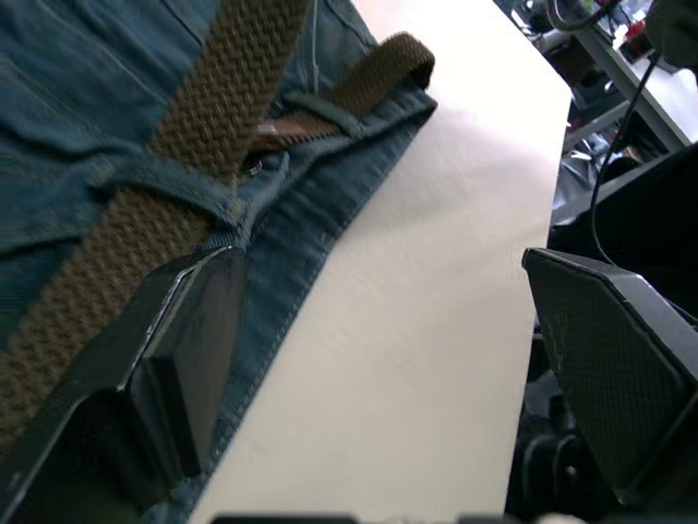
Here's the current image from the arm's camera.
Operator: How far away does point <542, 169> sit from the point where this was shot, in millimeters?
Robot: It's 453 mm away.
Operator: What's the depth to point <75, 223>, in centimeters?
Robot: Estimated at 15.9 cm.
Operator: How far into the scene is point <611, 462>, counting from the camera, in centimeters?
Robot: The depth is 7.0 cm.
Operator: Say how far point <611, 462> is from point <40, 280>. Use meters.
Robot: Somewhere around 0.172 m.
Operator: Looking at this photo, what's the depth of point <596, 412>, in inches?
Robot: About 2.9 in.
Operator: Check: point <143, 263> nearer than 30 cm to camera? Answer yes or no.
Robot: yes
